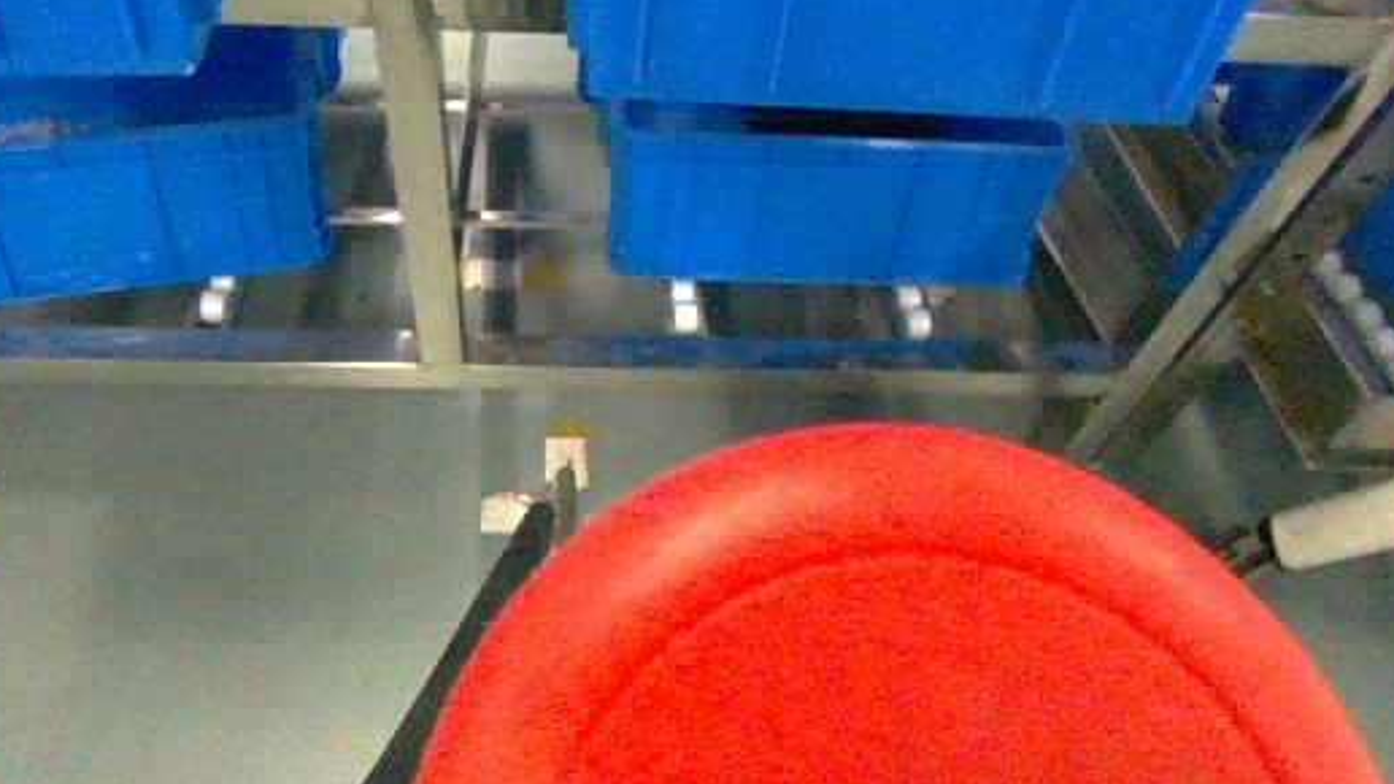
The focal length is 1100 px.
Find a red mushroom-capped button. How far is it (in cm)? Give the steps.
Location: (906, 712)
Endpoints: (463, 673), (1319, 673)
Size in pixels = 1319 - 463 = 856 px
True size ≈ 7.2 cm
Depth = focal length × true size / size in pixels = 1100 × 7.2 / 856 = 9.3 cm
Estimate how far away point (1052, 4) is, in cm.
51.7
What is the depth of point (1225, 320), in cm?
102.3
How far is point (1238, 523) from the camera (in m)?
1.243
